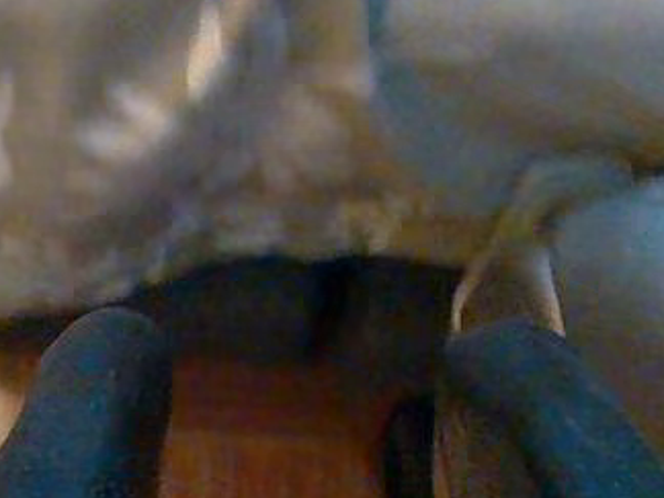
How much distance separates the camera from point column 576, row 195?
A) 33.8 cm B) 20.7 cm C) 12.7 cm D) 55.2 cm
B) 20.7 cm
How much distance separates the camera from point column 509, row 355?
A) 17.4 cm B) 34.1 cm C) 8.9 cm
C) 8.9 cm
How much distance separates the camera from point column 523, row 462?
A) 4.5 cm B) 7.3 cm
B) 7.3 cm
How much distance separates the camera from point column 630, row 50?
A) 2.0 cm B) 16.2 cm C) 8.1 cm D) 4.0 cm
B) 16.2 cm
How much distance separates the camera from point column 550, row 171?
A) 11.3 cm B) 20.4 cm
B) 20.4 cm
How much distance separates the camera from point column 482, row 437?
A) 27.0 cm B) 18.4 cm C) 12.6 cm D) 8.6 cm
D) 8.6 cm
